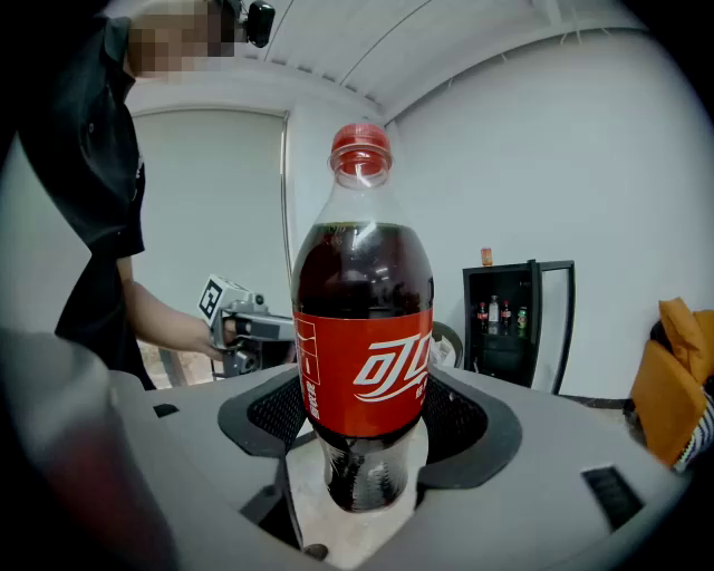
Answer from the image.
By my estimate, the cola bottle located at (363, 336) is 6.6 cm from the camera.
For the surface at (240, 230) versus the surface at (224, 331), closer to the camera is the surface at (224, 331).
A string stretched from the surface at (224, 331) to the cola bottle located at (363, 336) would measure 25.2 cm.
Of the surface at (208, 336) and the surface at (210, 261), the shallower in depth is the surface at (208, 336).
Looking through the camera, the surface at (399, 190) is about 147.4 cm away.
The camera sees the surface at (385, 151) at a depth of 8.3 cm.
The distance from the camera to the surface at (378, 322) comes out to 6.7 cm.
